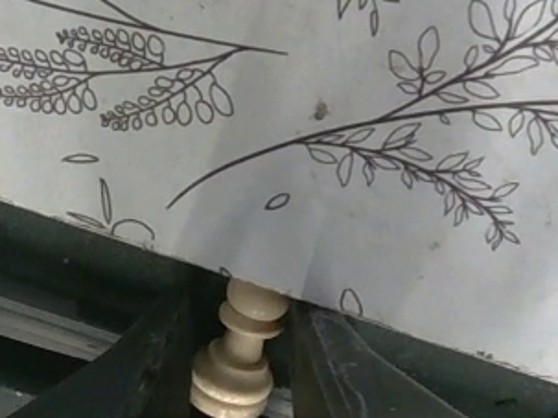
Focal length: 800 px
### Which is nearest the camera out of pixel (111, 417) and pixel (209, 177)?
Pixel (111, 417) is closer to the camera.

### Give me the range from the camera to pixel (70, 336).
About 14.1 cm.

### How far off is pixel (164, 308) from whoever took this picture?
12.8 cm or so.

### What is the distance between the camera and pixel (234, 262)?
Depth: 12.5 cm.

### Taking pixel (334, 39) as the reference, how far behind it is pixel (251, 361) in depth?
3.2 cm more distance.

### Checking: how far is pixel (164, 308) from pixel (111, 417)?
It's about 4.4 cm.

